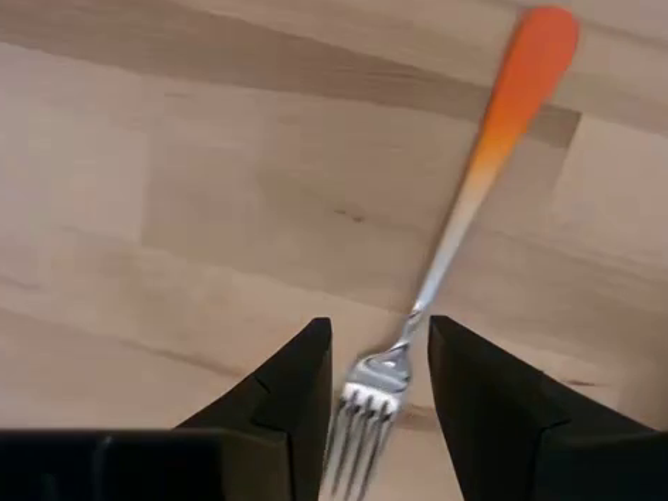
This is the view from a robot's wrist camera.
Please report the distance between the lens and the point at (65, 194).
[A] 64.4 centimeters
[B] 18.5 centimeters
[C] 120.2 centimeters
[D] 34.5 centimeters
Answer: [B]
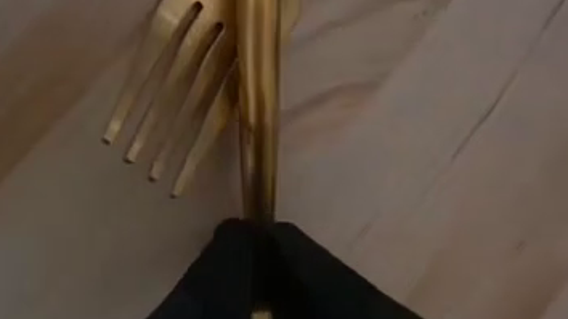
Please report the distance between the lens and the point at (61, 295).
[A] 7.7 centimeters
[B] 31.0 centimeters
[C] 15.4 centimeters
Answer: [A]
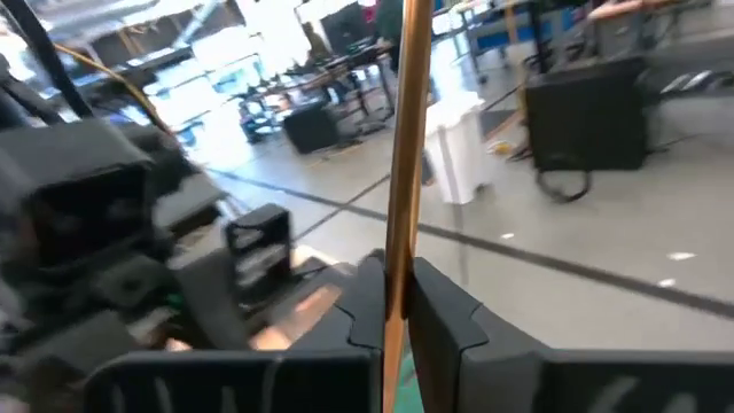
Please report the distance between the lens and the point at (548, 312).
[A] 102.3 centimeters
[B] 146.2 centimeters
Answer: [B]
